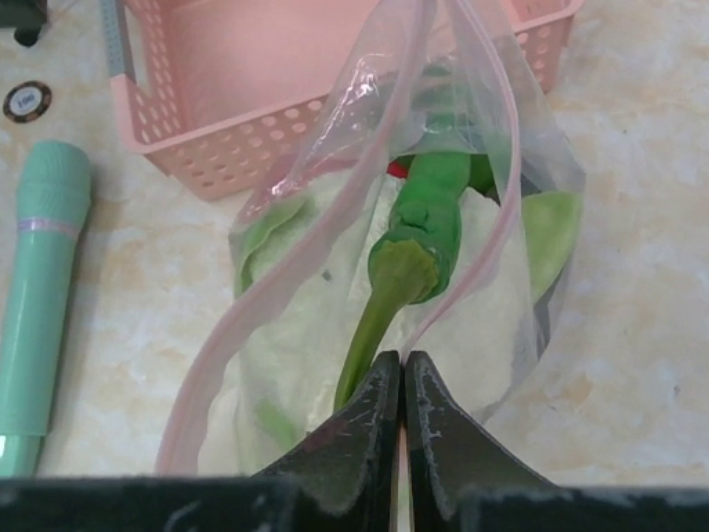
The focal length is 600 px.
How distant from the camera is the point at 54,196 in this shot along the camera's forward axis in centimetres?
42.7

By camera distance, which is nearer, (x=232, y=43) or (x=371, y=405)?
(x=371, y=405)

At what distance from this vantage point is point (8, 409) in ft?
1.263

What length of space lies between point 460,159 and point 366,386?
103 mm

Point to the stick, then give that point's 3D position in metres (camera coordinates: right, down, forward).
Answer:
[35, 292], at (-0.206, 0.017, 0.411)

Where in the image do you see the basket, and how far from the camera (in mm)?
(235, 71), 483 mm

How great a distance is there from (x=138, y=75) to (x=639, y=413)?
1.283ft

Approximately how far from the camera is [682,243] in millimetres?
364

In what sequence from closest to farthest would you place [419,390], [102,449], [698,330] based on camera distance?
[419,390] → [698,330] → [102,449]

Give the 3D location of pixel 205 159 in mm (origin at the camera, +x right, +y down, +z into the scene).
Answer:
(-93, -67, 392)

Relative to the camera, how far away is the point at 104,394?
408 mm

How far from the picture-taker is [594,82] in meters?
0.421

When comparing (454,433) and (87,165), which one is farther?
(87,165)

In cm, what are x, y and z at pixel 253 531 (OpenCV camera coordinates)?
(-0.5, 1.4, 3.2)

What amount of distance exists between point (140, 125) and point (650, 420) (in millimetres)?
365

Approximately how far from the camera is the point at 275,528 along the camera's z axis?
0.034 m

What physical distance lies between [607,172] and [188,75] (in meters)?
0.324

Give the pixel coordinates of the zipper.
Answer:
(205, 366)

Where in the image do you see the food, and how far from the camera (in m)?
(427, 206), 0.181 m

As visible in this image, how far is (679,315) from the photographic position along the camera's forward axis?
1.141ft

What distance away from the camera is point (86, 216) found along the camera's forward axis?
46.4 cm
